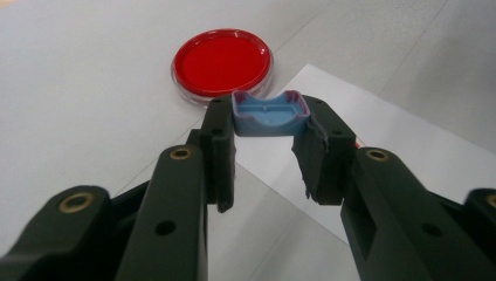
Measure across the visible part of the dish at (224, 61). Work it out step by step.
Physical span ≈ 7.8 cm
Opposite edges: (172, 76), (271, 54)
Span in the image = √((271 − 172)² + (76 − 54)²) = 101 px
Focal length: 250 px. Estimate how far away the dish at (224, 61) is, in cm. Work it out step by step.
Depth = focal length × physical span / span in the image = 250 × 7.8 / 101 = 19.3 cm
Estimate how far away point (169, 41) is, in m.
0.237
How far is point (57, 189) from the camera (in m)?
0.159
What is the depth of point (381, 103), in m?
0.184
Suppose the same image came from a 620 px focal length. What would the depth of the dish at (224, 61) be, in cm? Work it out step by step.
Depth = focal length × physical span / span in the image = 620 × 7.8 / 101 = 47.9 cm
